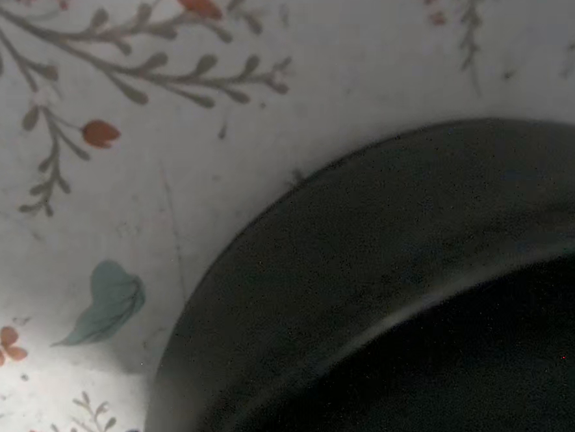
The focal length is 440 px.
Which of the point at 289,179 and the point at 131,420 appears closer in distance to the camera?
the point at 289,179

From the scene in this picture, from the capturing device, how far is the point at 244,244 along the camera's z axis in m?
0.084

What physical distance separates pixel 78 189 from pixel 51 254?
0.053 ft

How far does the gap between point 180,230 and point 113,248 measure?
14 millimetres

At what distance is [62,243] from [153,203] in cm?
2.1

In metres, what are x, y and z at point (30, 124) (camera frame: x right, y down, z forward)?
(-0.045, -0.015, 0.068)

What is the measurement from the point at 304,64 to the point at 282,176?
0.063ft

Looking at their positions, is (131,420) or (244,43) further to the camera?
(131,420)

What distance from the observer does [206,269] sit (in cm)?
9.0

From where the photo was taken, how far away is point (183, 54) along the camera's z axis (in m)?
0.069

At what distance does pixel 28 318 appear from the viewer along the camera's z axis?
0.088m

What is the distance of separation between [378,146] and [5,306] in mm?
83

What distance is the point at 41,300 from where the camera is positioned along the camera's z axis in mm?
87

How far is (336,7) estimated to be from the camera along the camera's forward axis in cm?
7.0

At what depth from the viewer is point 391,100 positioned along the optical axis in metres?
0.080

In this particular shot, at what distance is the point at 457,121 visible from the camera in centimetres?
8.4

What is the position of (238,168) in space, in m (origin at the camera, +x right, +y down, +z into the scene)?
(-0.009, -0.008, 0.080)

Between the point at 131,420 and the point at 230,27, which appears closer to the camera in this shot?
the point at 230,27

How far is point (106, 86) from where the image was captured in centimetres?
6.8

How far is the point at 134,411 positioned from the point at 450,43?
101mm

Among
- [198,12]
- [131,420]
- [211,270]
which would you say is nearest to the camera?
[198,12]

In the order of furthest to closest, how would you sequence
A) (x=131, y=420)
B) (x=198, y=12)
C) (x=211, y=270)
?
(x=131, y=420)
(x=211, y=270)
(x=198, y=12)

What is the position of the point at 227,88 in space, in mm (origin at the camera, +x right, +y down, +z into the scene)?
(-10, -20, 73)
